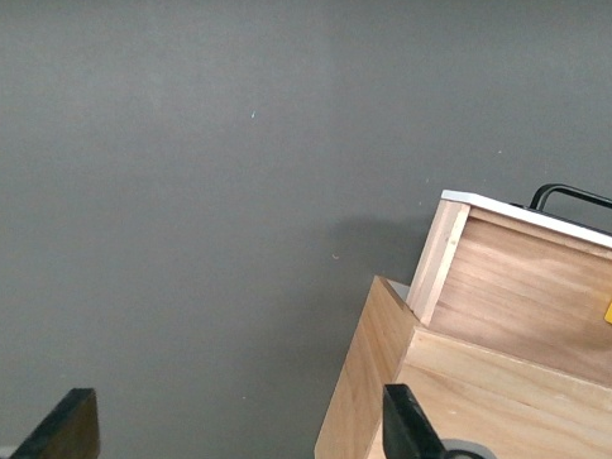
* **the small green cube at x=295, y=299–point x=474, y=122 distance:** not visible
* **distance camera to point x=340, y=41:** 59 cm
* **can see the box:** true
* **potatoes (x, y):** potatoes not found
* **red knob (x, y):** red knob not visible
